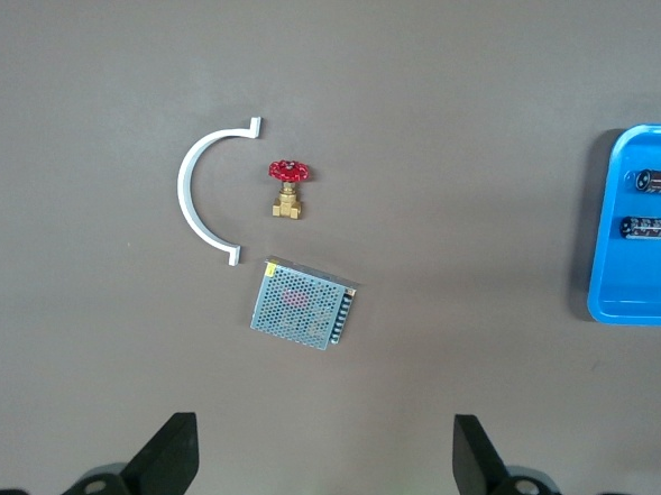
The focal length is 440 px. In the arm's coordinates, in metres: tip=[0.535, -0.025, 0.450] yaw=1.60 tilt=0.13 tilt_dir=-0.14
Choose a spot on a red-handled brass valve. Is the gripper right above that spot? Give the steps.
Red-handled brass valve: pixel (290, 173)
Where the gripper would land: (352, 249)
Gap right in the picture ~ -0.075 m
Gap up in the picture ~ 0.105 m
Picture right, in the arm's axes = (cos(yaw), sin(yaw)) = (cos(1.60), sin(1.60)) = (-0.029, 1.000)
Picture up, in the arm's axes = (-sin(yaw), cos(yaw)) = (-1.000, -0.029)
Move = gap right * picture right + gap up * picture up = -0.075 * (-0.029, 1.000) + 0.105 * (-1.000, -0.029) = (-0.103, -0.078) m
Target = tip + move = (0.535, -0.025) + (-0.103, -0.078) = (0.432, -0.103) m
Length of the move = sqrt((-0.103)**2 + (-0.078)**2) = 0.129 m
Lined up (within 0.02 m)? 0.129 >= 0.02, so no
